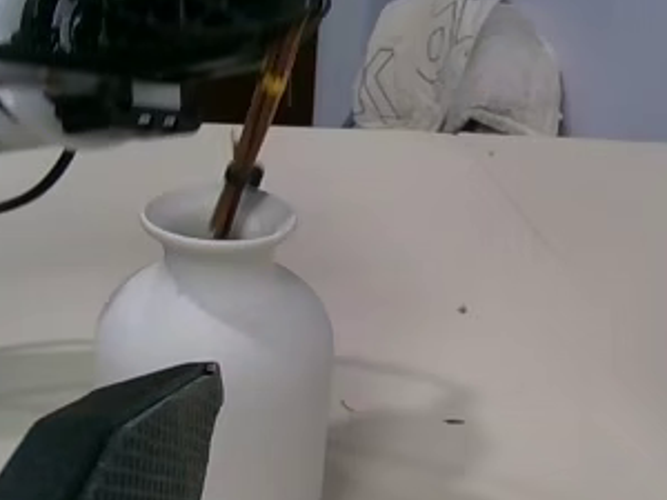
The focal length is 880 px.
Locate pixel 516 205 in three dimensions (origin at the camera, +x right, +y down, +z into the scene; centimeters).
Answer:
(13.9, -3.4, 65.8)

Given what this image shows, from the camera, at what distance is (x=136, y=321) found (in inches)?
10.46

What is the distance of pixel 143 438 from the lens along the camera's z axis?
8.1 centimetres

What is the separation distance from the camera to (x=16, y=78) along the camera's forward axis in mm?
299

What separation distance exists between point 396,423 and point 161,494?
0.327m

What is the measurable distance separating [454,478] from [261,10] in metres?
0.210

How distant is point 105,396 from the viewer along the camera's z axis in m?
0.085

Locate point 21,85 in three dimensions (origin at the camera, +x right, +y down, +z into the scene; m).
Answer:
(-0.099, -0.052, 0.302)

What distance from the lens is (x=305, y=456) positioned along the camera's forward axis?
0.937ft

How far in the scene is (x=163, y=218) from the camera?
270 millimetres

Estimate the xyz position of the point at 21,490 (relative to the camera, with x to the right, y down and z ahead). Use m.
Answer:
(-0.024, 0.019, 0.071)

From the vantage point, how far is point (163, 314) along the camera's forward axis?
26.3cm

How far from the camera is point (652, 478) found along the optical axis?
0.373 meters

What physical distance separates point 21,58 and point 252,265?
3.96 inches

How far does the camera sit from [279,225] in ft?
0.904
